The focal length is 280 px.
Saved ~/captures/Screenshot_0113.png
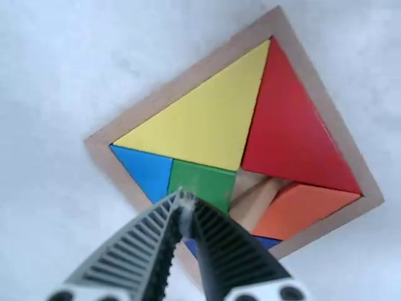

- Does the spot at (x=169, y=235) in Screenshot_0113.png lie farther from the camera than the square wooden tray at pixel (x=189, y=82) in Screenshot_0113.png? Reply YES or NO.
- NO
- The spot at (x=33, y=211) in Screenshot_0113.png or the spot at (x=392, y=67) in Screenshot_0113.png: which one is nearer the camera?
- The spot at (x=392, y=67) in Screenshot_0113.png
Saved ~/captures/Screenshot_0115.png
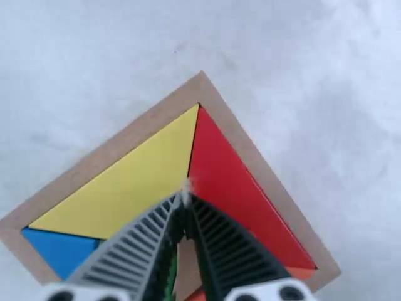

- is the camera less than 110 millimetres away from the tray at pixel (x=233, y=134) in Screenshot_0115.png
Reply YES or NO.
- NO
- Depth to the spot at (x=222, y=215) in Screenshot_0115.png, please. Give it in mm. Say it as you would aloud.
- One hundred seven millimetres
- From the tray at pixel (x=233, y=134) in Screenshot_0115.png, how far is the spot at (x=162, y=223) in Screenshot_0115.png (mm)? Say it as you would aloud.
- Fifty-four millimetres
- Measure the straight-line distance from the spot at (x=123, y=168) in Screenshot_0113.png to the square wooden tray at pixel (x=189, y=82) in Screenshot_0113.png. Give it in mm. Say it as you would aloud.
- Fifty-nine millimetres
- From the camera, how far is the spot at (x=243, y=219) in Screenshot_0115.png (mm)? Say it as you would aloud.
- One hundred thirty-six millimetres
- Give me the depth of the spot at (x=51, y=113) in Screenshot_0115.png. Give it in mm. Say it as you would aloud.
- One hundred thirty-seven millimetres
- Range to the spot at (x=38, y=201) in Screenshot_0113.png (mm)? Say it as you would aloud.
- One hundred seventy-one millimetres
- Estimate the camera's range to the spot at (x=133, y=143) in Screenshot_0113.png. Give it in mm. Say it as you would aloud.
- One hundred fifty-three millimetres
